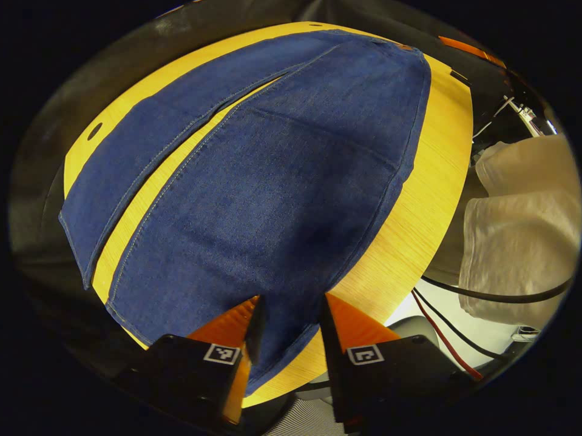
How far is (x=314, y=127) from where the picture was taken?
16.1 centimetres

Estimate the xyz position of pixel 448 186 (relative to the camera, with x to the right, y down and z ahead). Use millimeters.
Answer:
(155, -36, 143)

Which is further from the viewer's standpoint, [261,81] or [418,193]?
[261,81]

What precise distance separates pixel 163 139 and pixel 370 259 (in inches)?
10.33

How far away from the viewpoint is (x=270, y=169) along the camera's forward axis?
0.503 ft

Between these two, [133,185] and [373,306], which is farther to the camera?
[133,185]

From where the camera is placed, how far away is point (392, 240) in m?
0.135

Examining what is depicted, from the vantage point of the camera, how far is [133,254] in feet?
0.475

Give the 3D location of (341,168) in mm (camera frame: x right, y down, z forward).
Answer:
(41, -46, 149)

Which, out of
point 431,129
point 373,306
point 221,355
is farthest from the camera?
point 431,129

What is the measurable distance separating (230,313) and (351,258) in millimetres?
93

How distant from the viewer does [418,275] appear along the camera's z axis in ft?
0.420

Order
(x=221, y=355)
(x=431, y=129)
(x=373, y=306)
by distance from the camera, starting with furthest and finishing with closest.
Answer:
(x=431, y=129) → (x=373, y=306) → (x=221, y=355)

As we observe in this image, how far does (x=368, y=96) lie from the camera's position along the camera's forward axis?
173mm

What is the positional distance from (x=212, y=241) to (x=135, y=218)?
0.113 meters

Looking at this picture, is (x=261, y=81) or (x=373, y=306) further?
(x=261, y=81)

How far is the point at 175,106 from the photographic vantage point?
194 mm

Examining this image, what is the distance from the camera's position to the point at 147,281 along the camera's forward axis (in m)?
0.136

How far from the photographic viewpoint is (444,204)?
14.0cm

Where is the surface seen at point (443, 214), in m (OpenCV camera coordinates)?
(0.140, -0.004, 0.138)

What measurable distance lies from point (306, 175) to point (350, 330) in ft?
0.414

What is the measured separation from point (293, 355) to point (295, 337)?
0.019 meters

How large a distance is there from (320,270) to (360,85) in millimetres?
246
